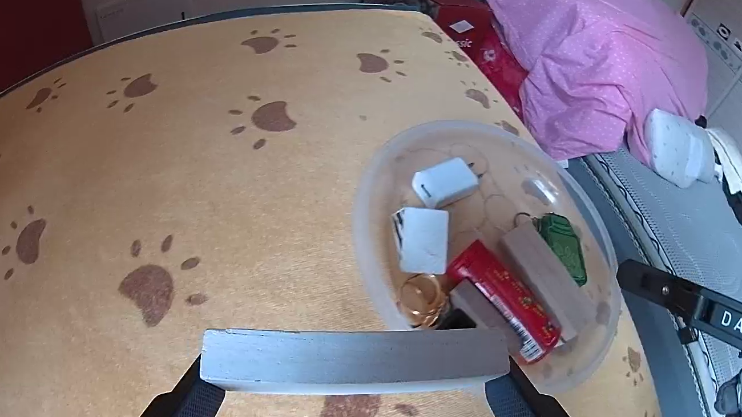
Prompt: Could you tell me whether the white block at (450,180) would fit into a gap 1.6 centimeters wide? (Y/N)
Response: N

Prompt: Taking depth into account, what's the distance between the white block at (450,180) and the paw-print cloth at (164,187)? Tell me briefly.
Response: Approximately 22.2 centimeters.

